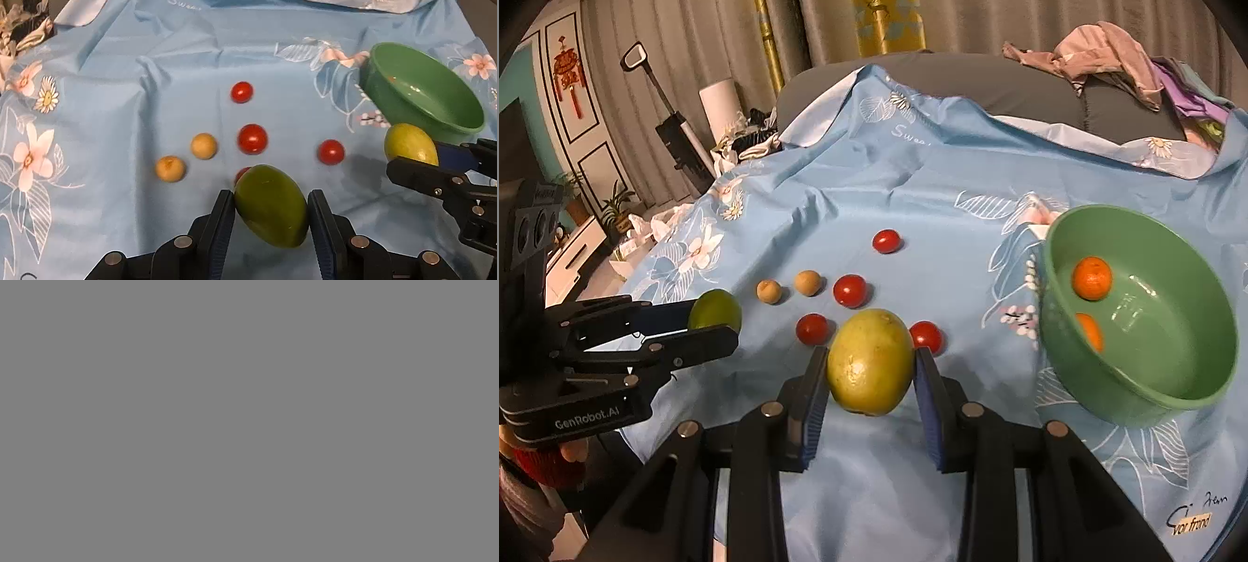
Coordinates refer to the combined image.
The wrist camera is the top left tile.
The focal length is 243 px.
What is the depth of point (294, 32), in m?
0.46
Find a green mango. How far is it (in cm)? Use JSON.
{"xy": [271, 211], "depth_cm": 10.1}
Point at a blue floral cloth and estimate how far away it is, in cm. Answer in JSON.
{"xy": [116, 84], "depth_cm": 24.3}
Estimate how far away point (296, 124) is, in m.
0.29
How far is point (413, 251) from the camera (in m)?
0.18
